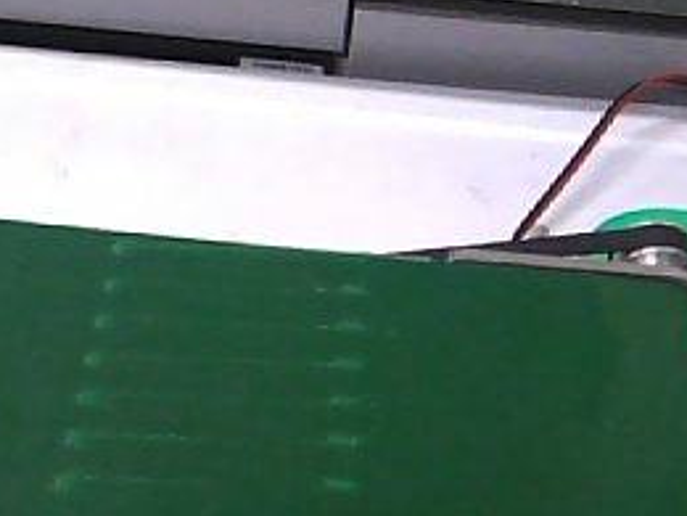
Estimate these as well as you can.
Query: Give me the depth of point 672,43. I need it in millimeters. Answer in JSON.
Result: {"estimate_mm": 573}
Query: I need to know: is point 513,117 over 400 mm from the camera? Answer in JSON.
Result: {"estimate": true}
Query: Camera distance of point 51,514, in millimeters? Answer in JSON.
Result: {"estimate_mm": 330}
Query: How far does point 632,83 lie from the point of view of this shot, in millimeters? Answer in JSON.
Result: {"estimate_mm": 588}
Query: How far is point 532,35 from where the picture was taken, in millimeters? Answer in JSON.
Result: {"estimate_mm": 574}
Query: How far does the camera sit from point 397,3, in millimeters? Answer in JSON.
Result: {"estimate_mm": 571}
